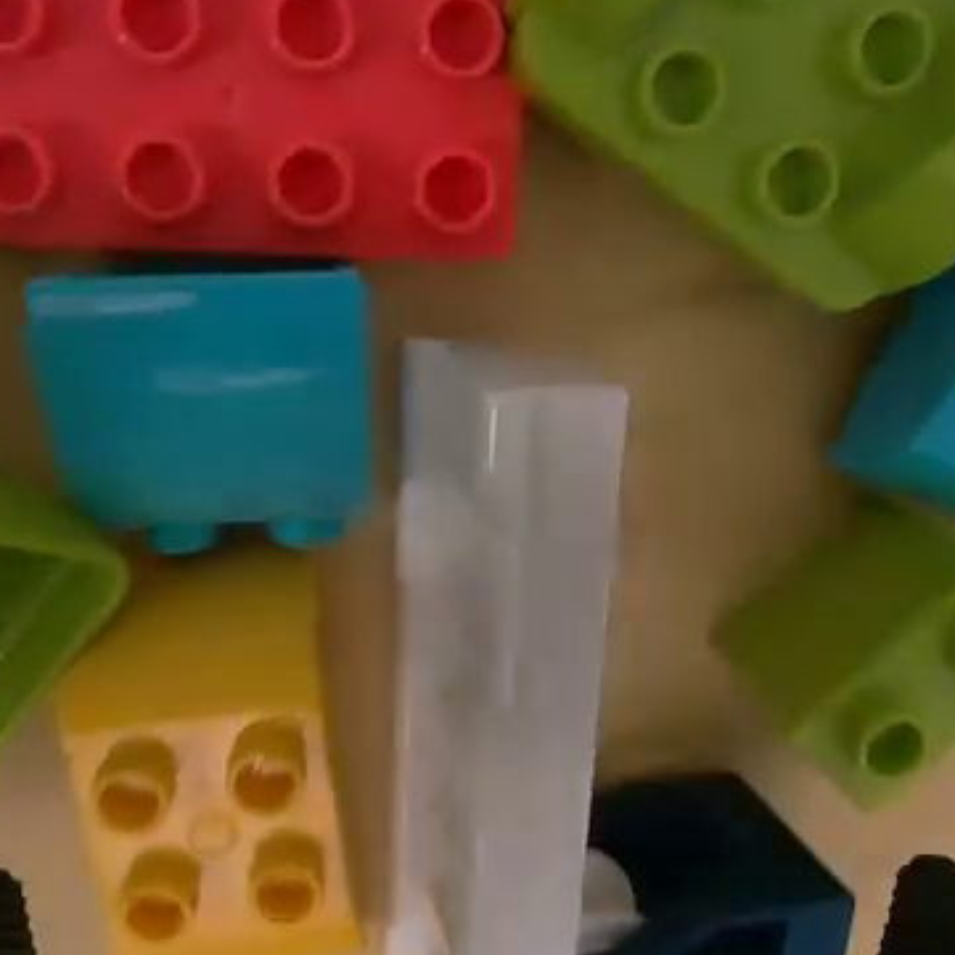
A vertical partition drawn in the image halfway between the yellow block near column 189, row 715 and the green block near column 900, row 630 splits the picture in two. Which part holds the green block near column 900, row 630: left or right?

right

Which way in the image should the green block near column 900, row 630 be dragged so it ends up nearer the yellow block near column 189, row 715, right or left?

left

